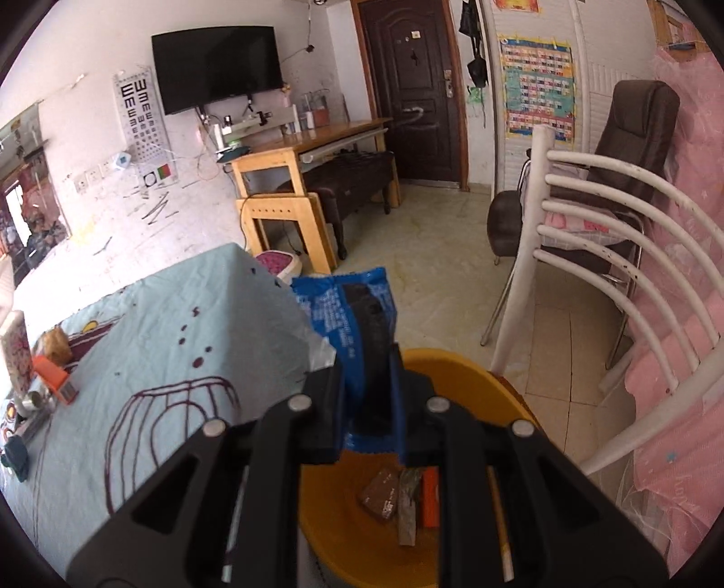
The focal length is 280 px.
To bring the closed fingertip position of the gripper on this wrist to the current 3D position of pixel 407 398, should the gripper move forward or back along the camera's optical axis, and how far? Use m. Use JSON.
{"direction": "back", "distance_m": 0.046}

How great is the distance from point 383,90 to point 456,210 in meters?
1.36

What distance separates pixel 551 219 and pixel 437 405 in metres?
0.81

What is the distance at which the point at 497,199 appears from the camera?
1.09 meters

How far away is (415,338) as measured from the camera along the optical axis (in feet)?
3.66

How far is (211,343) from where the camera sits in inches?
6.91

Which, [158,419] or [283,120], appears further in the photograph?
[283,120]

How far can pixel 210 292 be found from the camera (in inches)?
8.93

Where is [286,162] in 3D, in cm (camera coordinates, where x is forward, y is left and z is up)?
(125.7, 40.0, 61.4)

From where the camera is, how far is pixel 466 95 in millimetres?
1806

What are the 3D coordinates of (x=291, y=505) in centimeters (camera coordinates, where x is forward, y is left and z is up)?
(4.7, 1.7, -5.0)

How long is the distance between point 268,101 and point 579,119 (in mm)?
2091

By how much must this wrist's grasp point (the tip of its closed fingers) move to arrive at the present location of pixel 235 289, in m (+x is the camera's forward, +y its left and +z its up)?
(0.110, 0.123, 0.033)

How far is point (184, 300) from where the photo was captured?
226mm

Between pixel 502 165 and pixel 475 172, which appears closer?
pixel 502 165

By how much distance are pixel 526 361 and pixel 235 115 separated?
2.08 metres

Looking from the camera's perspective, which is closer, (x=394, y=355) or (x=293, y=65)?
(x=394, y=355)

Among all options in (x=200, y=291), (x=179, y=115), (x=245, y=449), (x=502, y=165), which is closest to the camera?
(x=245, y=449)

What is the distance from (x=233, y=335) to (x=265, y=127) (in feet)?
6.25

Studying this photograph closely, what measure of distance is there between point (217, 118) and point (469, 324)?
5.955ft

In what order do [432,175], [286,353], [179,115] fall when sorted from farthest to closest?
1. [432,175]
2. [179,115]
3. [286,353]

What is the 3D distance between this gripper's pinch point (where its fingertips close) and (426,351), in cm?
16.2

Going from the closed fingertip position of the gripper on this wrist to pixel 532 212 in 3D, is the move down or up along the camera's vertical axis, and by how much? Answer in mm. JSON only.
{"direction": "up", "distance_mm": 134}

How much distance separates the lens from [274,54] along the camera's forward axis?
1.40 metres

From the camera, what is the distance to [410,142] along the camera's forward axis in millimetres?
2380

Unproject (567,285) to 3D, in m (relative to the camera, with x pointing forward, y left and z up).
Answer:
(1.179, -1.040, 0.000)

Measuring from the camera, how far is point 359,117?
236.7 cm
